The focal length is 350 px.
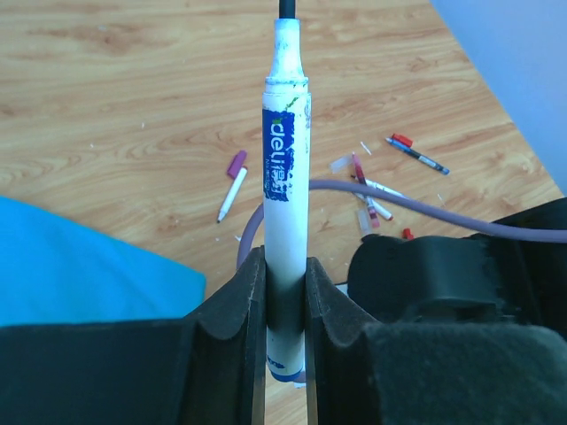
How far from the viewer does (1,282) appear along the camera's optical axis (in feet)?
0.990

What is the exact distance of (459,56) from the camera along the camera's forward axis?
72.5 centimetres

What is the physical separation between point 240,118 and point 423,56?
42.7 cm

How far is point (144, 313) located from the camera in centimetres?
32.8

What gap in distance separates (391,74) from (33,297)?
2.033 feet

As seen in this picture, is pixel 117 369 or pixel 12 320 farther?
pixel 12 320

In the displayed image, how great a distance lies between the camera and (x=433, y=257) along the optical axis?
18.5cm

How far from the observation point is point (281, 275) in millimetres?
119

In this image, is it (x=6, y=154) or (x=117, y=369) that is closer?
(x=117, y=369)

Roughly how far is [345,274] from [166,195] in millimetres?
243

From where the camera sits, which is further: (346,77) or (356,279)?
(346,77)

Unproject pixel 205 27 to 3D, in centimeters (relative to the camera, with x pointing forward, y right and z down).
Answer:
(52.6, -12.9, -28.8)

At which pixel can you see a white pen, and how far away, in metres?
(285, 177), 0.105 metres

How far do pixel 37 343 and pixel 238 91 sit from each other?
0.509 metres

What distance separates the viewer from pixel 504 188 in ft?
2.006

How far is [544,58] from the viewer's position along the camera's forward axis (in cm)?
66.6

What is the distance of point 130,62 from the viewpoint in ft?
1.515

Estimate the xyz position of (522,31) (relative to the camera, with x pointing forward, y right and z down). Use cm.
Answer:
(68.2, 46.5, -36.8)
